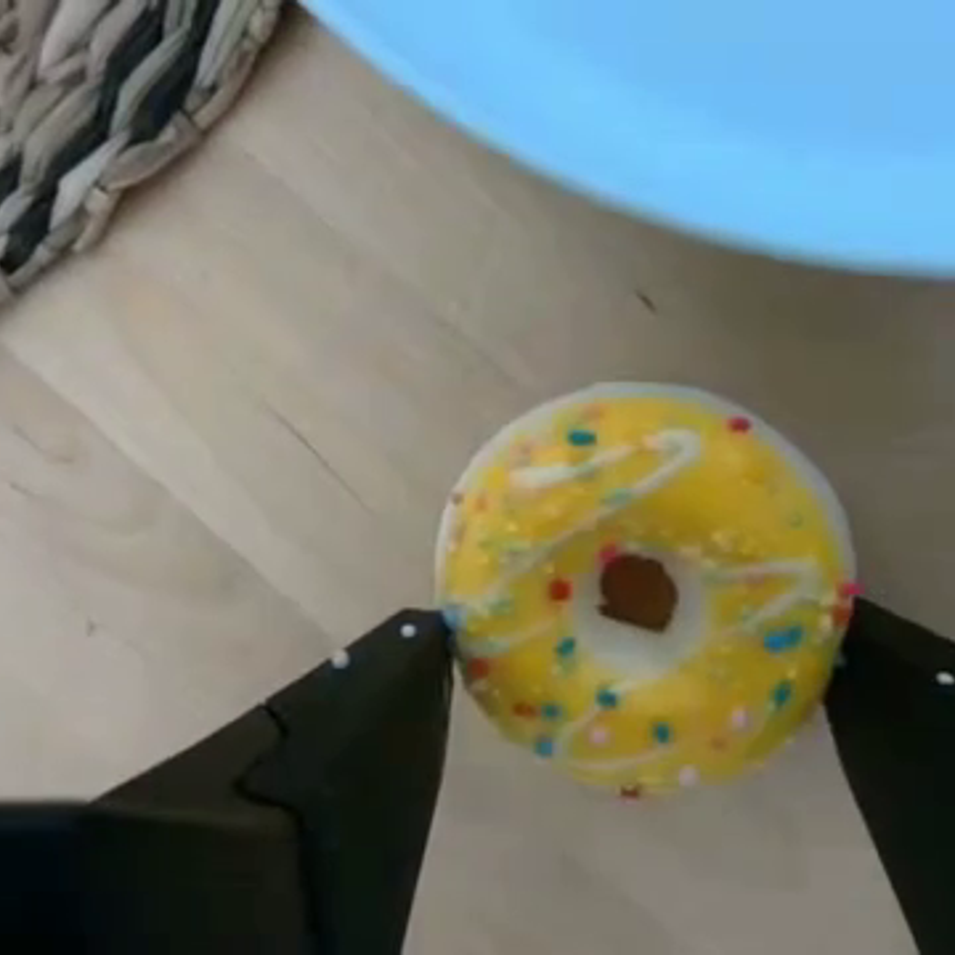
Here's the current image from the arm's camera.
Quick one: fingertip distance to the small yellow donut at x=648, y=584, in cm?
Distance is 1.6 cm.
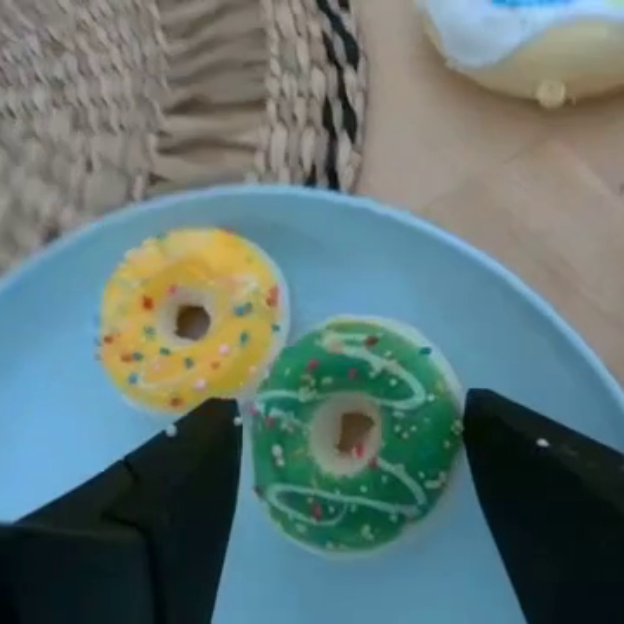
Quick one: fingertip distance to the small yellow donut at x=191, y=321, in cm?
Distance is 4.7 cm.
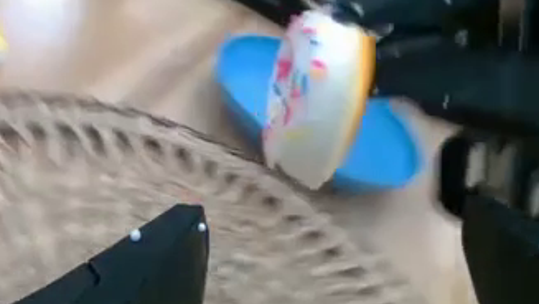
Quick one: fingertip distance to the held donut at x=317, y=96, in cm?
Distance is 3.2 cm.
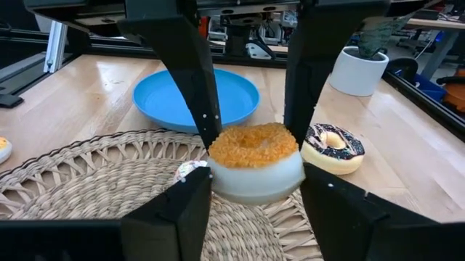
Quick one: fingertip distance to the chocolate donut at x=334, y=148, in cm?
Distance is 21.0 cm.
